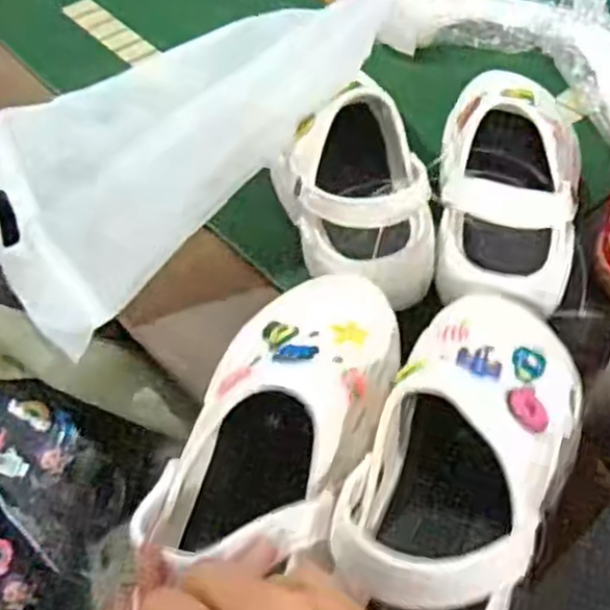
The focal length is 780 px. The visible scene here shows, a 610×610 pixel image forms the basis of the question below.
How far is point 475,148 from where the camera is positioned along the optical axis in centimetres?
56.7

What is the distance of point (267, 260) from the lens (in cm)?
63.7

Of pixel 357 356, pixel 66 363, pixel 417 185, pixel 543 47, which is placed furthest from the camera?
pixel 543 47

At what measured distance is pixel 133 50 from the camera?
84.9cm

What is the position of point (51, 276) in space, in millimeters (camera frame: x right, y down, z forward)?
(-200, -23, 624)

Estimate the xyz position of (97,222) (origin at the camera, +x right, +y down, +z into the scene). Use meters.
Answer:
(-0.169, -0.068, 0.642)

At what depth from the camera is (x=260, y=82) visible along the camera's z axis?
26.20 inches

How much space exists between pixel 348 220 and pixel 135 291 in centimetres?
17.8

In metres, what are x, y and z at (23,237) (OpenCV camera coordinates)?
(-0.235, -0.056, 0.659)

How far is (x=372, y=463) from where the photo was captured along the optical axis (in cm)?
41.4

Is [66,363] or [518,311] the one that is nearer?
[518,311]

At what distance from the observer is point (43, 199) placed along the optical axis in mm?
675

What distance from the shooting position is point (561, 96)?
0.766 m

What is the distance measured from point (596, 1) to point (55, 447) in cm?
69.8

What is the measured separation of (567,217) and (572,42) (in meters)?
0.340

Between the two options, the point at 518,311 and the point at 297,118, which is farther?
the point at 297,118

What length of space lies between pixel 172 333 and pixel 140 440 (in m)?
0.090

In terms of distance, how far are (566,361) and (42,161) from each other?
486 millimetres

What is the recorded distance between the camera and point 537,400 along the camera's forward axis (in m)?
0.431

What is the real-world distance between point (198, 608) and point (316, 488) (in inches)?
6.13

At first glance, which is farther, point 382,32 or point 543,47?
point 543,47

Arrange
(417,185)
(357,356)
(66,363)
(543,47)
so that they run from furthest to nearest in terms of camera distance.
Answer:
(543,47) > (66,363) > (417,185) > (357,356)

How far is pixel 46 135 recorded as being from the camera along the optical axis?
0.731m
